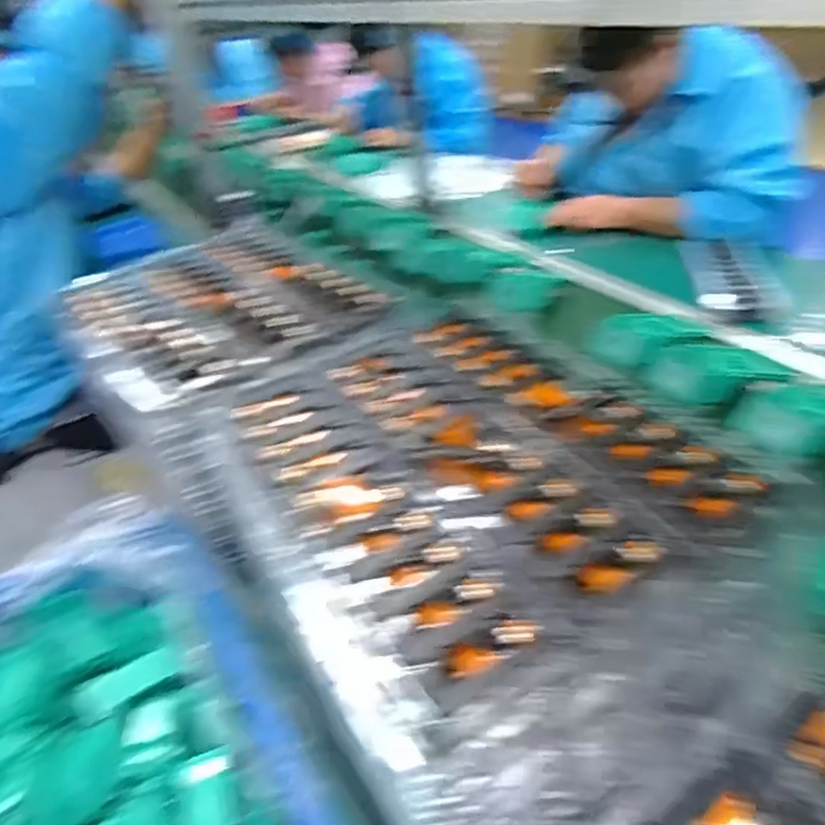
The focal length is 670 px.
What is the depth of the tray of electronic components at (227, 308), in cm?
73.0
